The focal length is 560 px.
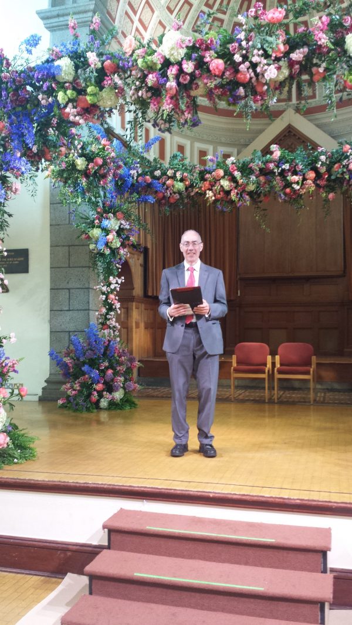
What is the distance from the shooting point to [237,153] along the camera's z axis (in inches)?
432

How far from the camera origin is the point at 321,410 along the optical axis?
6.45m

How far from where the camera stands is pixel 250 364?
7484 mm

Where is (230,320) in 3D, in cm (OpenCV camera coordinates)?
(102, 15, 1045)

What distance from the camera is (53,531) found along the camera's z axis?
10.6ft

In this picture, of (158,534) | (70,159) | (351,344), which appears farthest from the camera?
(351,344)

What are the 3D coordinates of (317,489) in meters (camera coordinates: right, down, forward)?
(0.80, 1.00, 3.15)

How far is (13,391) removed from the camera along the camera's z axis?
386 cm

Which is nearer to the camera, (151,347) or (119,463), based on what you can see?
(119,463)

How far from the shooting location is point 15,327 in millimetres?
7242

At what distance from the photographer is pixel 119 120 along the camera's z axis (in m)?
8.15

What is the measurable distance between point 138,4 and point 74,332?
4.87 m

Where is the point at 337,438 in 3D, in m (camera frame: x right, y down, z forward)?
(1.38, 1.08, 4.76)

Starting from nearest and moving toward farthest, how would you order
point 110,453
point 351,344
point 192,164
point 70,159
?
point 110,453 < point 70,159 < point 192,164 < point 351,344

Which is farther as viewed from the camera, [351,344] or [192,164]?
[351,344]

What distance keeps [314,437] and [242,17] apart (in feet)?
10.9

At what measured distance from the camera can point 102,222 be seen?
590cm

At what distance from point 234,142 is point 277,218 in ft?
6.27

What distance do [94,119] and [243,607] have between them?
3134mm

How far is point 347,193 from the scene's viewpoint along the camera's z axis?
260 inches

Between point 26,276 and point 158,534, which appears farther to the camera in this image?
point 26,276

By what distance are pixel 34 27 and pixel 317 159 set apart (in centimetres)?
402

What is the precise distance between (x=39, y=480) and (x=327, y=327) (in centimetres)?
762
